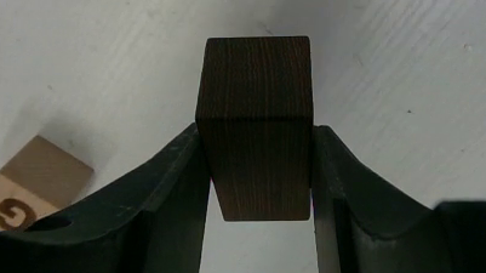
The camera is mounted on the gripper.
What does the dark brown block measure lengthwise?
Options: 40 mm | 18 mm | 27 mm | 59 mm
59 mm
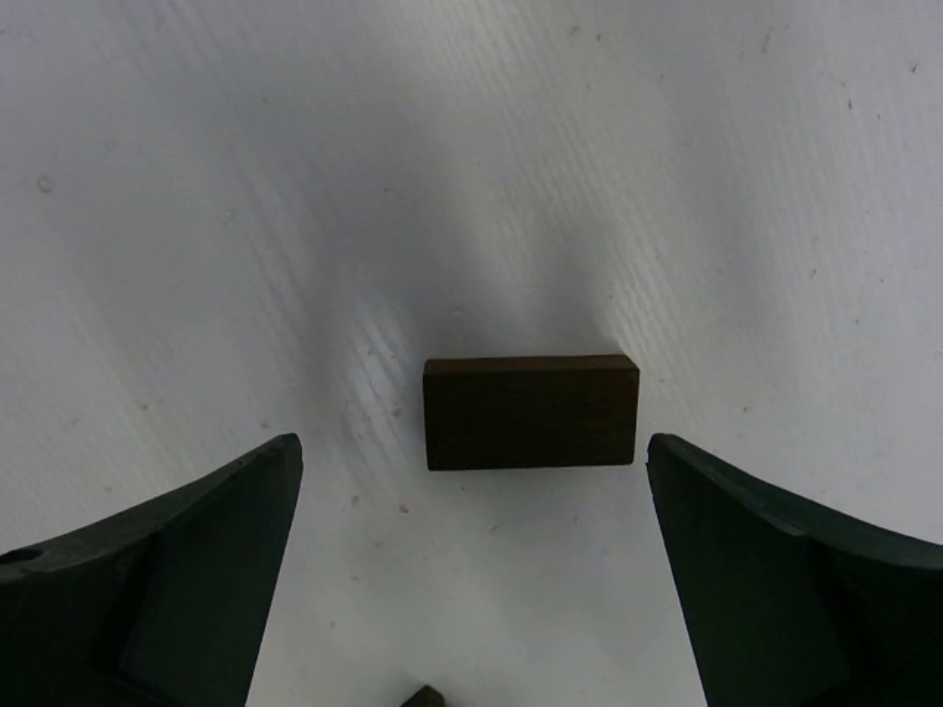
What does the loose dark block measure lengthwise?
Options: 58 mm | 133 mm | 200 mm | 88 mm
58 mm
